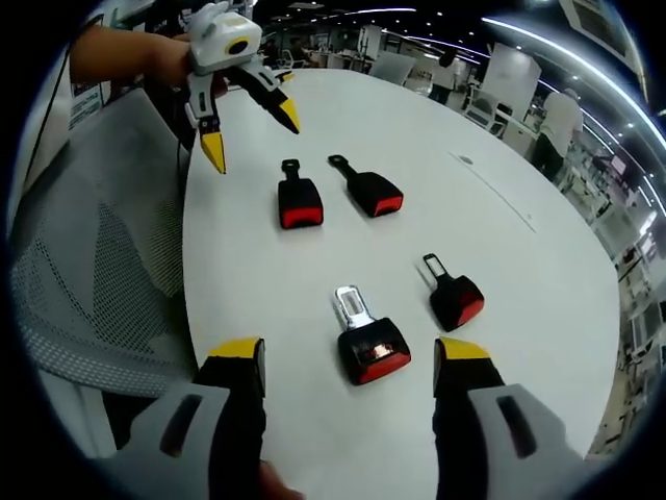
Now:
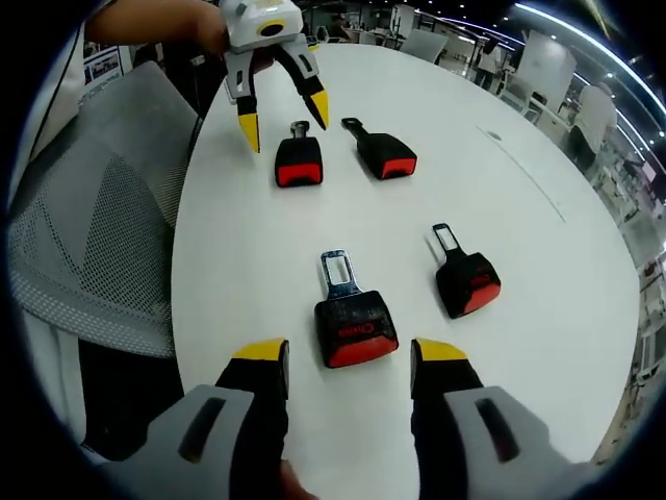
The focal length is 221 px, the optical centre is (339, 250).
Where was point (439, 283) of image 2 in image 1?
[433, 305]
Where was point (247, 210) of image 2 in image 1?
[256, 252]
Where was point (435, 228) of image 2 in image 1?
[425, 258]
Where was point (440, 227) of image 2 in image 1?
[429, 257]
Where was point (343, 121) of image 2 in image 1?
[330, 159]
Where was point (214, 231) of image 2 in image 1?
[227, 273]
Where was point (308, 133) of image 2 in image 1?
[300, 173]
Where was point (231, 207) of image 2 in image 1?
[239, 249]
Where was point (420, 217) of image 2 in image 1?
[411, 248]
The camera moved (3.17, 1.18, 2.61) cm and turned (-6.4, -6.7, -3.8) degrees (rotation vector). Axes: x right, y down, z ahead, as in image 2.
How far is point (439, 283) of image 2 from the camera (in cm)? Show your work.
Same point in image 1: (433, 305)
Lens distortion: too large to triangulate
Depth: about 17.3 cm
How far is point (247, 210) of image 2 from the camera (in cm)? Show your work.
Same point in image 1: (256, 252)
Lens distortion: too large to triangulate
Depth: about 20.8 cm
